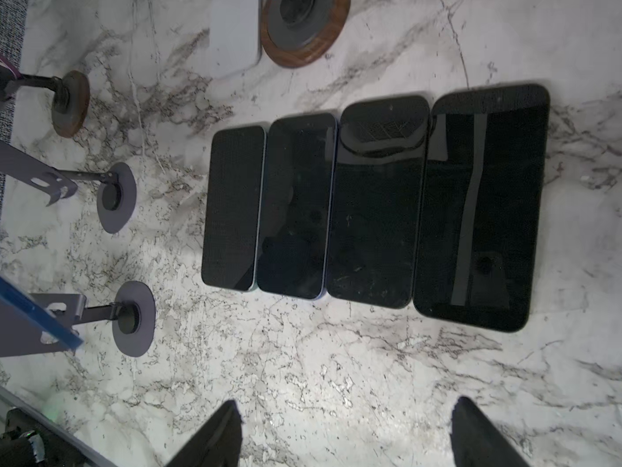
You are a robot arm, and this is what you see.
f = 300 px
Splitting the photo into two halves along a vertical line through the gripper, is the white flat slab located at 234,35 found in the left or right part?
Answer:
Left
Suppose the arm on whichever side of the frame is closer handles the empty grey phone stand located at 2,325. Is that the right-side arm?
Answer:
No
